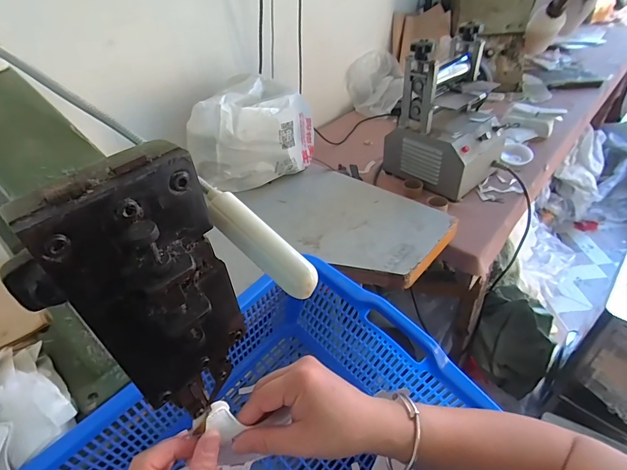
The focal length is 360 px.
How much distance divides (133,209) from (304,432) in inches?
8.53

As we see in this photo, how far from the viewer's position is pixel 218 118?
24.95 inches

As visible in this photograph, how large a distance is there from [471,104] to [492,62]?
1.653 ft

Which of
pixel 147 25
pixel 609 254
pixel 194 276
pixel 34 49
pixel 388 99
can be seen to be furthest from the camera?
pixel 609 254

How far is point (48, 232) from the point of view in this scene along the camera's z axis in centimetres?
13.8

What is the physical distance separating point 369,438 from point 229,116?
0.551 meters

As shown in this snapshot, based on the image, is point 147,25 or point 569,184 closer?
point 147,25

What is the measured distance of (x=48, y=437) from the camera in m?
0.384

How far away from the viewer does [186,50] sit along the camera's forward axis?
0.708 metres

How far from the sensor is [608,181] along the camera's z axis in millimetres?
1805

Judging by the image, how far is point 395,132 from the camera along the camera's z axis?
2.649 ft

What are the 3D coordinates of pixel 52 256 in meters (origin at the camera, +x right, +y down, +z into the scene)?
(-0.103, 0.008, 0.143)

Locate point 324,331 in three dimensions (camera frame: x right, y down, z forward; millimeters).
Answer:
(19, 168, 630)

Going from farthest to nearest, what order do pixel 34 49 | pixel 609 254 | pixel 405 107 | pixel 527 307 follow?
pixel 609 254
pixel 527 307
pixel 405 107
pixel 34 49

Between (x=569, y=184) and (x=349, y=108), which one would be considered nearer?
(x=349, y=108)

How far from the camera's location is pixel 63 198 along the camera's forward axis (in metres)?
0.144

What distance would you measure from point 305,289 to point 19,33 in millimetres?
658

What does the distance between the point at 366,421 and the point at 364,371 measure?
1.103 feet

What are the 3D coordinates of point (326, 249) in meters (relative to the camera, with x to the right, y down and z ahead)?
(0.023, 0.025, 0.631)

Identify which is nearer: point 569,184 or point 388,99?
point 388,99

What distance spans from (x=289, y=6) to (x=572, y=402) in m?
1.066

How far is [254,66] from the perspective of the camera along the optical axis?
0.843 metres

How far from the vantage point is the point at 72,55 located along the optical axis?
0.617 m
